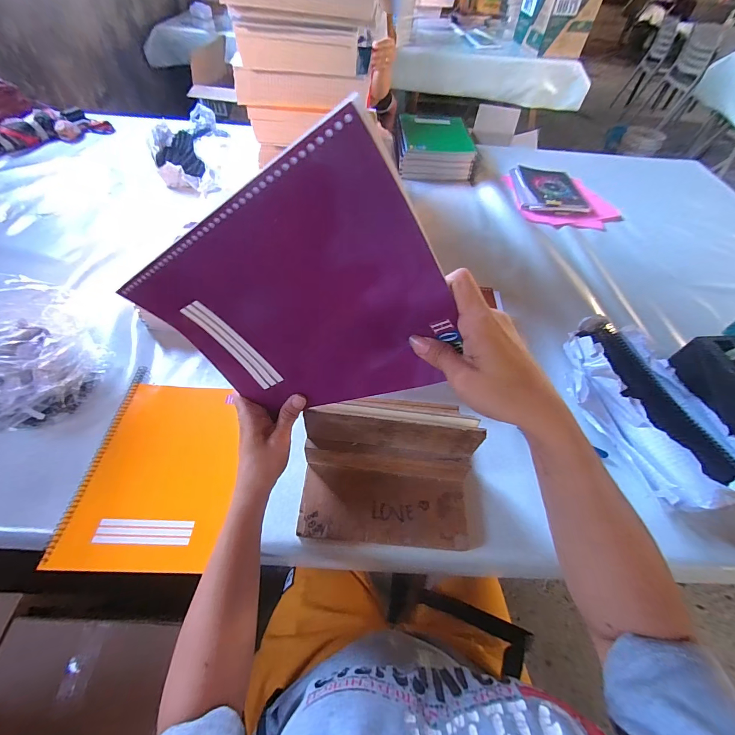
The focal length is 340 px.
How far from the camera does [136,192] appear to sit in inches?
32.83

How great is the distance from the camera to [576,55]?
5.676 ft

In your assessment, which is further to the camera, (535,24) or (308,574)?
(535,24)

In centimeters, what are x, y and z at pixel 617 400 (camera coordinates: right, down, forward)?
(36.7, 4.8, 49.3)

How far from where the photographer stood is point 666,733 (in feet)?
0.641

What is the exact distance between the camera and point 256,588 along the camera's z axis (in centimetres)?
34.0

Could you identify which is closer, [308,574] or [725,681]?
[725,681]

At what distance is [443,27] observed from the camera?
2.051 m

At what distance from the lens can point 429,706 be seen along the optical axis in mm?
249

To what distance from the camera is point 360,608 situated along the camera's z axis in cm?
50.0

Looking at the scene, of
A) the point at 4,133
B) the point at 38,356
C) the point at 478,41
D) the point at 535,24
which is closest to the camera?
the point at 38,356

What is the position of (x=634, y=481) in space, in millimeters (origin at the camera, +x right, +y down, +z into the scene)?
(362, 154, 455)

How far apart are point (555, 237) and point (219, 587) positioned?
3.058ft

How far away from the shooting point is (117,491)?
456 millimetres

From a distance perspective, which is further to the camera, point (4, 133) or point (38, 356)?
point (4, 133)

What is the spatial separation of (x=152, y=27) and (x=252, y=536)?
2.726 m

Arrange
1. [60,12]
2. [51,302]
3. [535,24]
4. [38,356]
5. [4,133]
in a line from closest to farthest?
[38,356], [51,302], [4,133], [60,12], [535,24]

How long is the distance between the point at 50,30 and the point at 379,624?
2315 mm

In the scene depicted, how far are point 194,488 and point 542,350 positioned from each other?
64.2cm

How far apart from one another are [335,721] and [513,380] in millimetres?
254

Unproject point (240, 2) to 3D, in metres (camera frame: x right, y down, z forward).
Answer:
(-0.200, -0.574, 0.527)

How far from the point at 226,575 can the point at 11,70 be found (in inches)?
77.84

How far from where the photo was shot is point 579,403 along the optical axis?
51.3 cm
